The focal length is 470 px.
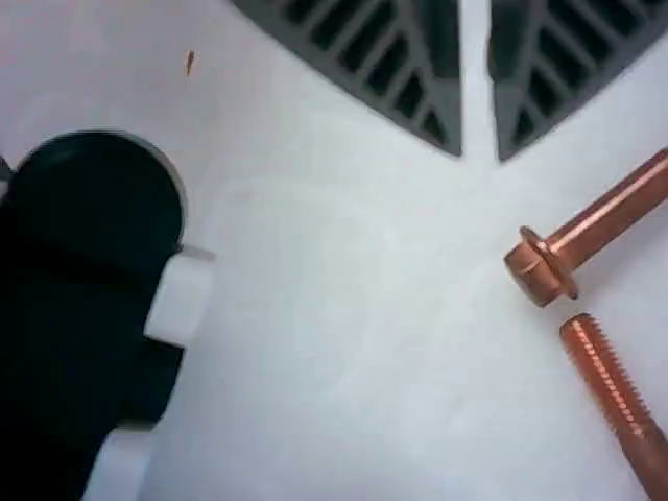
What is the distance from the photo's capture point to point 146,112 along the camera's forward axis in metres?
0.216

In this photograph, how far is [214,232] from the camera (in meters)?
0.235

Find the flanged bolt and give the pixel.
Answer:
(585, 235)

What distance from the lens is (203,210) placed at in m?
0.232
